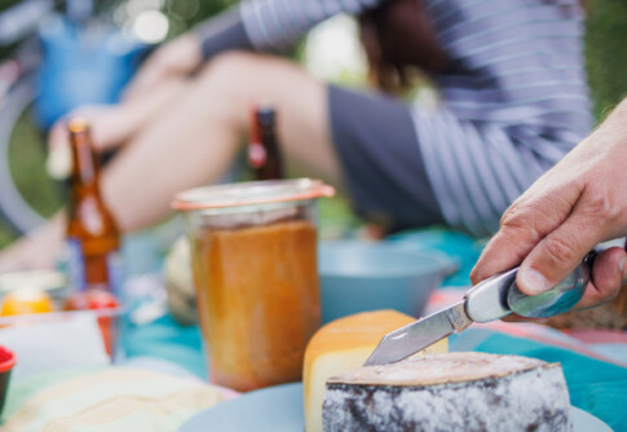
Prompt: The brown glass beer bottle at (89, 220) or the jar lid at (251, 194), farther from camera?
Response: the brown glass beer bottle

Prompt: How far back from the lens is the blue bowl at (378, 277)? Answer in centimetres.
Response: 75.6cm

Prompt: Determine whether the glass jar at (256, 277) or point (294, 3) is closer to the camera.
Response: the glass jar at (256, 277)

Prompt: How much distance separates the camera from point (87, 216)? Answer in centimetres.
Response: 93.0cm

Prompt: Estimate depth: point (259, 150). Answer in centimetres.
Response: 88.2cm

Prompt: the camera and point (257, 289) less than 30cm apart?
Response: no

